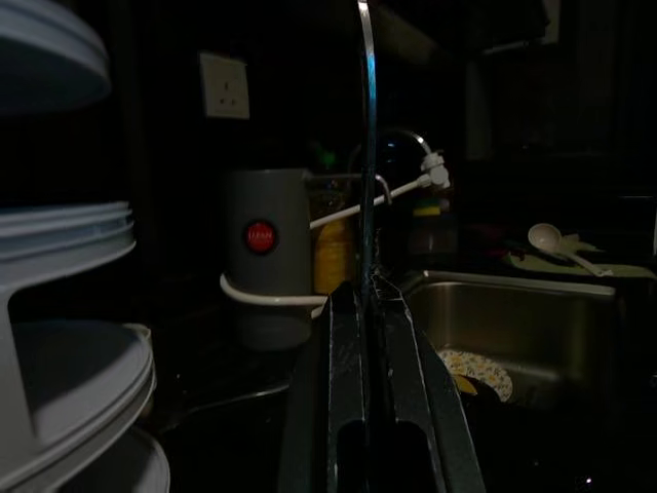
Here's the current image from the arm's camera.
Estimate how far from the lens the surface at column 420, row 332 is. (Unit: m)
0.083 m
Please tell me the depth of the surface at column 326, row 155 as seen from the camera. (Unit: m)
0.661 m
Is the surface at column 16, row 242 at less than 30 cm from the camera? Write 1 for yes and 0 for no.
1
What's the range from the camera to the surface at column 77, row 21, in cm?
23.9 cm
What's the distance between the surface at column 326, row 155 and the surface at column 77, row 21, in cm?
44.5 cm
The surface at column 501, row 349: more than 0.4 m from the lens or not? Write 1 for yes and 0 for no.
1
